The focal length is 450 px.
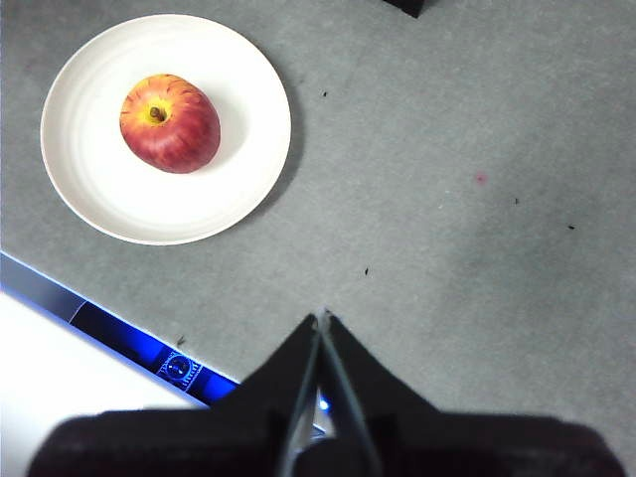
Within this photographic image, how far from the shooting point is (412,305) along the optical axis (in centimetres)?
37.8

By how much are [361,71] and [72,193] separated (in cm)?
26.8

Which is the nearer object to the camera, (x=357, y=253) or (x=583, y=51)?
(x=357, y=253)

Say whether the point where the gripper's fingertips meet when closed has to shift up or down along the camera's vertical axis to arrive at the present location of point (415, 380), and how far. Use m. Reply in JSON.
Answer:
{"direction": "down", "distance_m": 0.091}

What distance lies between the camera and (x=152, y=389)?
1.160 feet

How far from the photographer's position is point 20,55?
395 mm

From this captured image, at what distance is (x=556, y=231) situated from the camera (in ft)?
1.295

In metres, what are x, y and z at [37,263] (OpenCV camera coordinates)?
(-0.234, 0.022, 0.364)

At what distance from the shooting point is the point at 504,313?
1.248 ft

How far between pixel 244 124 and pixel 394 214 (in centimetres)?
15.2

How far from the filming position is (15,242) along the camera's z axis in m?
0.367

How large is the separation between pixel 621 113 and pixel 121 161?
451 mm

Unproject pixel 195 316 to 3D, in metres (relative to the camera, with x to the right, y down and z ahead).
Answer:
(-0.107, 0.065, 0.366)

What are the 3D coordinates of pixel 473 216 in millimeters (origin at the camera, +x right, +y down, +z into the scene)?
(129, -18, 393)

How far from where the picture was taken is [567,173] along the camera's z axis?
1.325ft

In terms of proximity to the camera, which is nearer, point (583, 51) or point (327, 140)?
point (327, 140)

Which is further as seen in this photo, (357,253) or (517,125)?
(517,125)

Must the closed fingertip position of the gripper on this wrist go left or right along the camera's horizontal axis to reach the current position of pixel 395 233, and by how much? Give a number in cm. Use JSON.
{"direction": "right", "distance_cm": 6.0}

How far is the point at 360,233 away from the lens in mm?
386

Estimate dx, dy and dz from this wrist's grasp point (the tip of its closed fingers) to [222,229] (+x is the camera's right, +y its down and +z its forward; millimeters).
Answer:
(-84, -32, 228)

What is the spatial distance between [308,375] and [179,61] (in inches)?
14.82

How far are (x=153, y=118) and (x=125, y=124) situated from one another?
0.021 meters

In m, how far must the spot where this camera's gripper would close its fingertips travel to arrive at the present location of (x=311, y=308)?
0.242

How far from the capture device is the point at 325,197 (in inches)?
15.34

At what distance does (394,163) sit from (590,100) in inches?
7.70
